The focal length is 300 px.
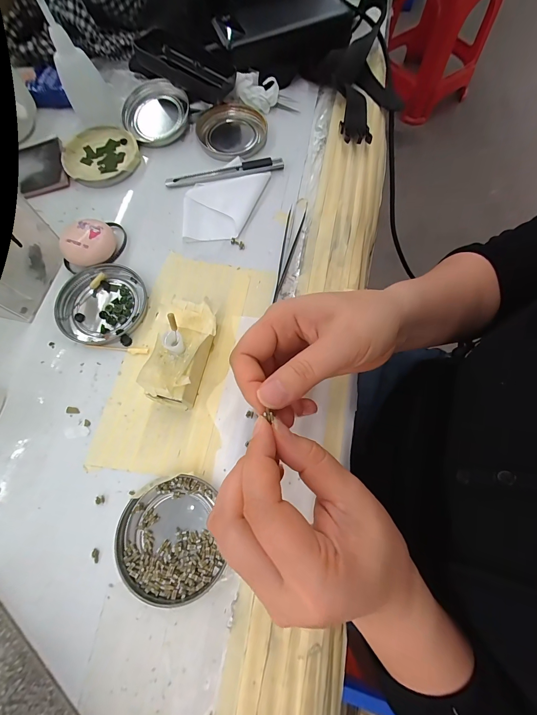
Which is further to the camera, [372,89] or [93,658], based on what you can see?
[372,89]

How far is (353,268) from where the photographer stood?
28.5cm

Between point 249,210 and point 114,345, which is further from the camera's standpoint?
point 249,210

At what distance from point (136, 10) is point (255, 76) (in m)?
0.201

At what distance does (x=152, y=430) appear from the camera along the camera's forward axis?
0.243 meters

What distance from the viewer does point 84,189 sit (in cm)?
32.1

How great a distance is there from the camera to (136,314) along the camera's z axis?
0.273 metres

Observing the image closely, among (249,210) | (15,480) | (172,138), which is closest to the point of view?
(15,480)

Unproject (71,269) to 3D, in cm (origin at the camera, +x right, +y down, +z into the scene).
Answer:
(-18.9, -8.4, 28.7)

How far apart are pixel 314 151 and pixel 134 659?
471mm

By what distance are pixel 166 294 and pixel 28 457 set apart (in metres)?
0.173

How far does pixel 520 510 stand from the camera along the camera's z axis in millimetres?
164

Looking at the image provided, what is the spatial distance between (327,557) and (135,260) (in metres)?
0.291

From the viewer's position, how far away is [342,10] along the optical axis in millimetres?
341

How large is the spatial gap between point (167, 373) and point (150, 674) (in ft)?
0.641

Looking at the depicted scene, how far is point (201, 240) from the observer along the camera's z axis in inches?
11.78

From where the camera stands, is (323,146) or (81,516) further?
(323,146)

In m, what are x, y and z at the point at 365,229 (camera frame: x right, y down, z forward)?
(0.097, -0.127, 0.299)

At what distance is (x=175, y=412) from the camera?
24.6cm

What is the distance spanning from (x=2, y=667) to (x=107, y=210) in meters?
0.367

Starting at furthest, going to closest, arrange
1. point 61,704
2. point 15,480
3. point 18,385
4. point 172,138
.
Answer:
point 172,138, point 18,385, point 15,480, point 61,704

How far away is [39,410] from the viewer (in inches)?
9.82

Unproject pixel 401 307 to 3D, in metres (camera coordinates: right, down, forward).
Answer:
(0.088, -0.033, 0.198)
